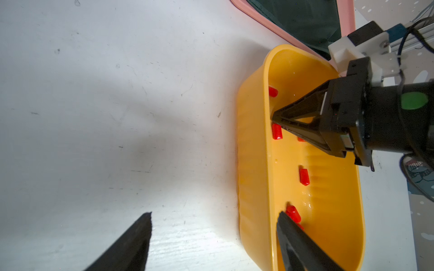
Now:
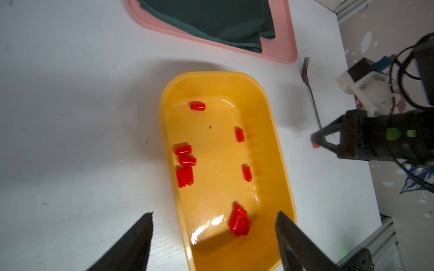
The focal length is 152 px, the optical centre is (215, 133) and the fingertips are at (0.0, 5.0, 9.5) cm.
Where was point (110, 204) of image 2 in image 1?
[178, 169]
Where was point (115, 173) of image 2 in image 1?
[187, 138]
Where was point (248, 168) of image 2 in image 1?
[305, 171]
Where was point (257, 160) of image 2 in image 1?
[316, 165]
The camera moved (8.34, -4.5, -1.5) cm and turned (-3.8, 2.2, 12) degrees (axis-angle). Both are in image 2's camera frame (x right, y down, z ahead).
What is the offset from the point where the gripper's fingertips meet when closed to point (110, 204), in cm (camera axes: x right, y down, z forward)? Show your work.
Match in image 1: (178, 169)
Lens distortion: small
With the camera's turn undone = (178, 169) rotated by (3.8, -2.2, -12) degrees = (180, 166)
Disparity in x = 180 - 110 = 70 px
Pixels from centre = 180 - 215 = -35 px
Depth = (focal length · move right - pixels from centre · move ahead) / disparity = (152 · 8.34 - (-35) · (-1.5)) / 70 = (1267.68 - 52.5) / 70 = 1215.18 / 70 = 17.4 cm
Right of the camera ≈ -11.9 cm
Down from the camera ≈ 7.7 cm
Offset = (right, down, depth) - fingertips = (-11.9, 7.7, 17.4) - (0.0, 5.0, 9.5) = (-11.9, 2.7, 7.9) cm
Would closing now pinch that exact spot? no
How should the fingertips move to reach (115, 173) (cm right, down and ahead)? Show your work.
Match in image 1: (187, 138)
Lens distortion: small
With the camera's turn undone = (187, 138) rotated by (3.8, -2.2, -12) degrees = (182, 134)
Disparity in x = 182 - 115 = 67 px
Pixels from centre = 182 - 215 = -33 px
Depth = (focal length · move right - pixels from centre · move ahead) / disparity = (152 · 8.34 - (-33) · (-1.5)) / 67 = (1267.68 - 49.5) / 67 = 1218.18 / 67 = 18.2 cm
Right of the camera ≈ -11.9 cm
Down from the camera ≈ 4.6 cm
Offset = (right, down, depth) - fingertips = (-11.9, 4.6, 18.2) - (0.0, 5.0, 9.5) = (-11.9, -0.4, 8.7) cm
Would closing now pinch that exact spot? no
